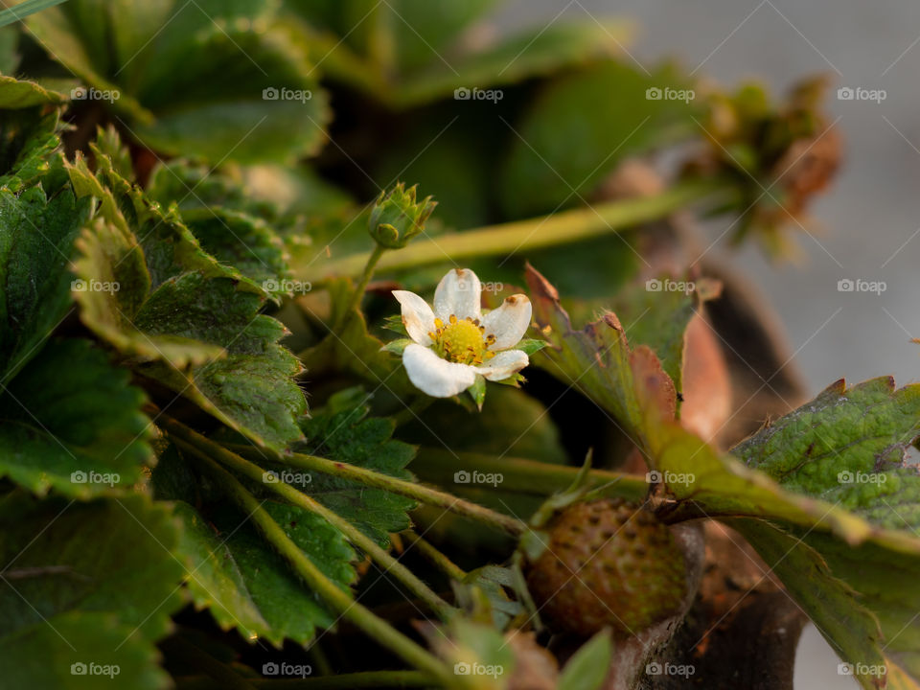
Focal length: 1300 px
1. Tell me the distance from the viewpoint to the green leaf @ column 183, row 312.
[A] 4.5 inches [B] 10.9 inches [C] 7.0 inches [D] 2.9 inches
C
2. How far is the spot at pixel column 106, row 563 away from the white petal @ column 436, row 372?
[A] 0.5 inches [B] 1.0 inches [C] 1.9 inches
C
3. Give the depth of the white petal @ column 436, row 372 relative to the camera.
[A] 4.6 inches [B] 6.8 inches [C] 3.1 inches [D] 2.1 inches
B
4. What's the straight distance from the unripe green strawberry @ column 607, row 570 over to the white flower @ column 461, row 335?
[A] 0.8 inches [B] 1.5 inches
B
